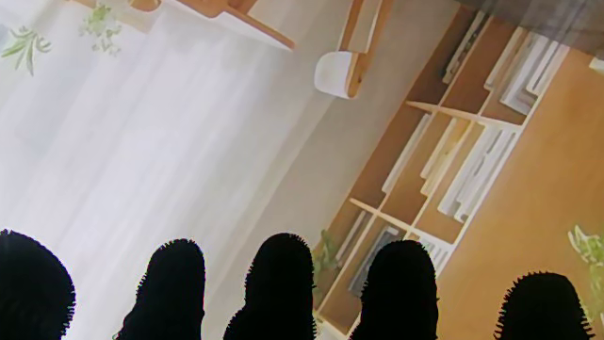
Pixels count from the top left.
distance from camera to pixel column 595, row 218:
48.8 cm
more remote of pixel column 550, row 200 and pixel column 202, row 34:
pixel column 202, row 34
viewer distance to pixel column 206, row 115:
55.1 cm
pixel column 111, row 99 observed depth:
57.2 cm
